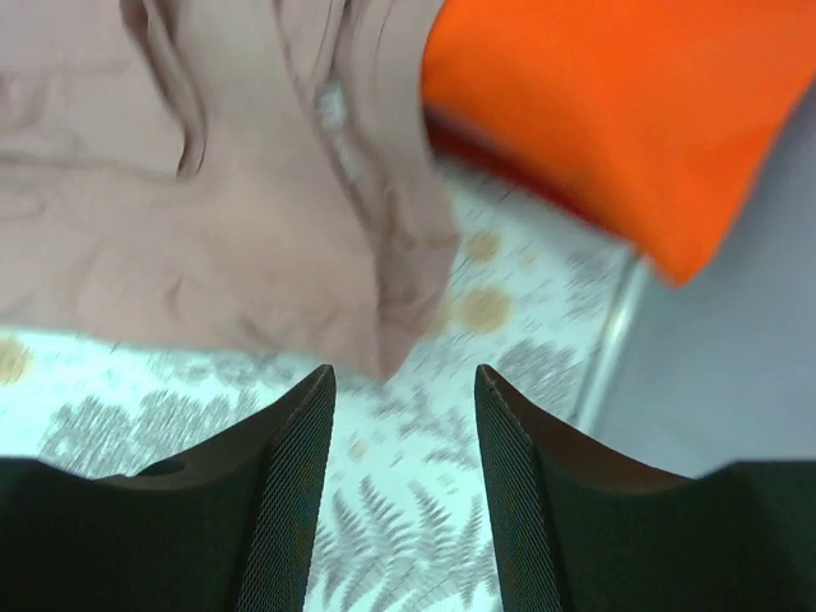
At what distance from the camera does the pink cloth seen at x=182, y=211 appear (cm)? Answer: 27.1 centimetres
The pink cloth, left of the hand or right of it? Answer: left
